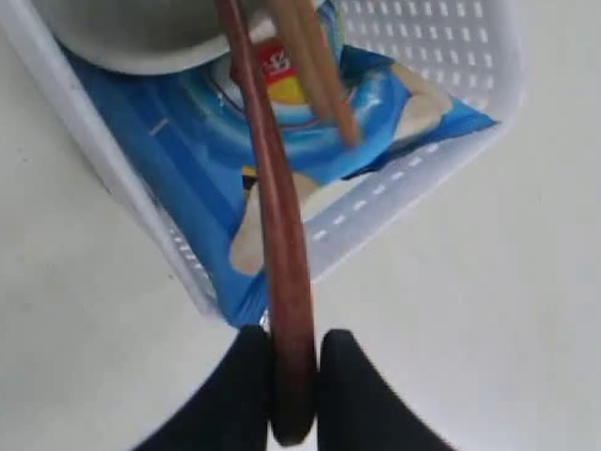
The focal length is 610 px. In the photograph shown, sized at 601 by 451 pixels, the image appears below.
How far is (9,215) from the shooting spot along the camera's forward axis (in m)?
0.221

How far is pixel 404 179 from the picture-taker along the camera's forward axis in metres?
0.218

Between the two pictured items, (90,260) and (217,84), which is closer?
(217,84)

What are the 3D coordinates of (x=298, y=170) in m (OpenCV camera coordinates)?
(-0.001, -0.016, 0.182)

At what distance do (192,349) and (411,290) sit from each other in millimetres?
144

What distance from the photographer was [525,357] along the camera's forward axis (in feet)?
1.523

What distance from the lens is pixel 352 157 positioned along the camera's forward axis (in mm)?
188

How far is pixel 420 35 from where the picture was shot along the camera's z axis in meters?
0.238

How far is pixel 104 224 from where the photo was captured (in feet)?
0.798

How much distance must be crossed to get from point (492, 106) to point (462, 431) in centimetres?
28.8

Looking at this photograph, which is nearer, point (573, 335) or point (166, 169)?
point (166, 169)

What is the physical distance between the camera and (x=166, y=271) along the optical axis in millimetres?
266

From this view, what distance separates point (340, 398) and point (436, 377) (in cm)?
33.4

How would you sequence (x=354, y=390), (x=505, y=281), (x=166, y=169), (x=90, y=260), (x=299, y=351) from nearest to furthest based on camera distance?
1. (x=354, y=390)
2. (x=299, y=351)
3. (x=166, y=169)
4. (x=90, y=260)
5. (x=505, y=281)

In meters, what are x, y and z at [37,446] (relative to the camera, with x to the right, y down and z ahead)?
(-0.110, 0.092, 0.253)

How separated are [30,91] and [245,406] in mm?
172

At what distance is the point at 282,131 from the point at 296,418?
0.092 meters

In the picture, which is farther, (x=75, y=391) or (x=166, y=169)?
(x=75, y=391)

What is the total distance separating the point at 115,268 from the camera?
9.89 inches

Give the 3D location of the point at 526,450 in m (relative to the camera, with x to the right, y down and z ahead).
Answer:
(0.183, 0.182, 0.506)

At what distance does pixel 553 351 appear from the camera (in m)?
0.487

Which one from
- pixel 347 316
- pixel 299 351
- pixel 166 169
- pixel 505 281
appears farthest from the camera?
pixel 505 281

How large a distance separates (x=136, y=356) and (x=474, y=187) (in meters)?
0.224
